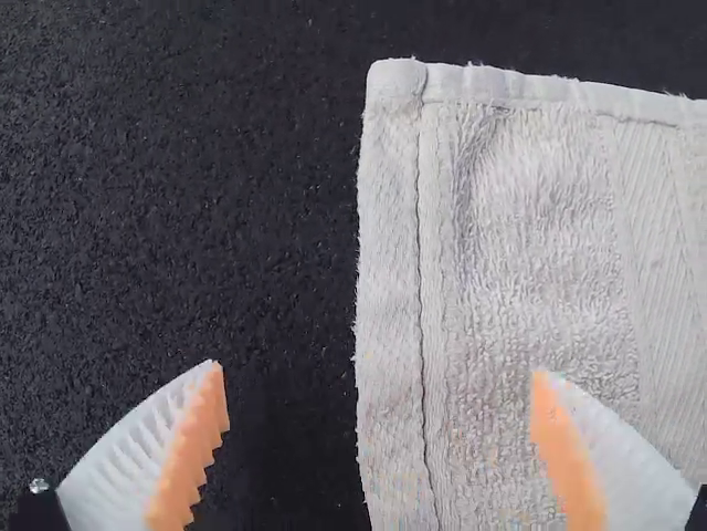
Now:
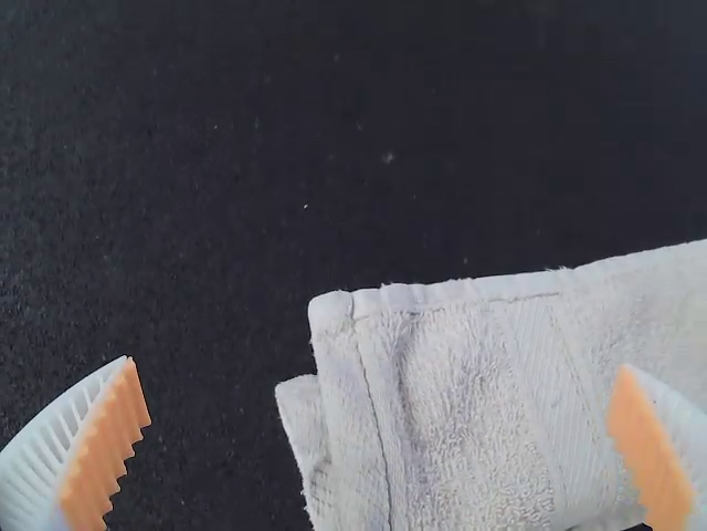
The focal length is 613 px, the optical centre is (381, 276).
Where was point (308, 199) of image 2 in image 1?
out of view
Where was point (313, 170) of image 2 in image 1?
out of view
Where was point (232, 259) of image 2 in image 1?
out of view
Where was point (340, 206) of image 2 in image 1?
out of view
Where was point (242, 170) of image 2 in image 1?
out of view
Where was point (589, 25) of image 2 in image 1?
out of view
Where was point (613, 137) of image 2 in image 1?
out of view
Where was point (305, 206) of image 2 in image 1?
out of view
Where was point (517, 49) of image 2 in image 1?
out of view
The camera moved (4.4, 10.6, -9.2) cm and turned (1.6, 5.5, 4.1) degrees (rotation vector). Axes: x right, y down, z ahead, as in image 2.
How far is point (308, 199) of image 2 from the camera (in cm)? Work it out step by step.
In image 1: out of view, so can't triangulate
Depth by eye: about 20.8 cm
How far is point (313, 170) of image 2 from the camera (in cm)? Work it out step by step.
In image 1: out of view, so can't triangulate
Depth by eye: about 21.1 cm
